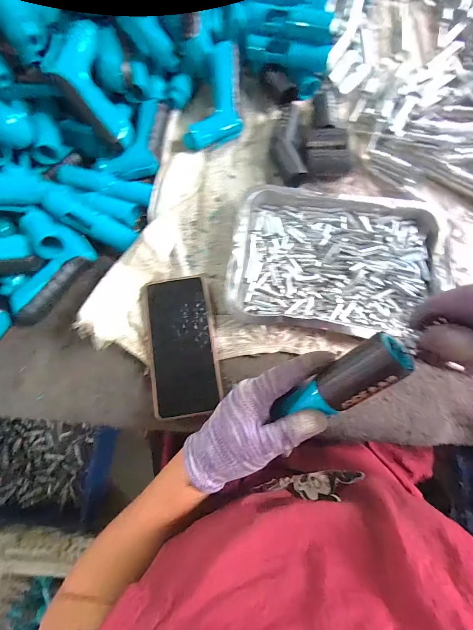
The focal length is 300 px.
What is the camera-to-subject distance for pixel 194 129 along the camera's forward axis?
41.4 cm

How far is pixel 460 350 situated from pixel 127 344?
30.7 cm

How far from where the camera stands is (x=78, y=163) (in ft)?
1.361

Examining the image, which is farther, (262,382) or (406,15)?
(406,15)

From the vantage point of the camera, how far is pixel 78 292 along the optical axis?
37.8cm

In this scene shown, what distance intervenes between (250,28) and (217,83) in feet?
0.311

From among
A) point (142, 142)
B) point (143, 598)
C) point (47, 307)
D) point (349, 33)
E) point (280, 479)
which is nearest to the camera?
point (143, 598)

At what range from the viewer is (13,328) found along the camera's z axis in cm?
35.3

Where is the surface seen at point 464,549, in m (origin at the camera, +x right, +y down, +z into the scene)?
(0.152, 0.156, 0.198)

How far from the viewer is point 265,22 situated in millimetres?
413

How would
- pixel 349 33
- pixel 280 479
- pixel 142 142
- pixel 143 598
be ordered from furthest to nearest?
pixel 349 33 > pixel 142 142 > pixel 280 479 > pixel 143 598

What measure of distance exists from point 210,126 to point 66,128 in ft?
0.634

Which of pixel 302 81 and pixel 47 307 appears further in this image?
pixel 302 81

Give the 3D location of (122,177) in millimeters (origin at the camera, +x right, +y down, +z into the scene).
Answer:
(-155, -187, 405)

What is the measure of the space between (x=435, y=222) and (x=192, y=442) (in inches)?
14.74

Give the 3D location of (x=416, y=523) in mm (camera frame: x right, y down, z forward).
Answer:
(130, 151, 216)

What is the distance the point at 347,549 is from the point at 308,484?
9.0 centimetres

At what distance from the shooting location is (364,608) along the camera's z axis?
16.8cm

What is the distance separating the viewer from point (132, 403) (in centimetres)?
34.4

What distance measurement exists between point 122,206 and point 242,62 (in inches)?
11.24

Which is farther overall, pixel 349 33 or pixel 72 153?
pixel 349 33

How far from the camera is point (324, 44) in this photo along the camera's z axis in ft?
1.389

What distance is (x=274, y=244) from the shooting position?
37.9cm
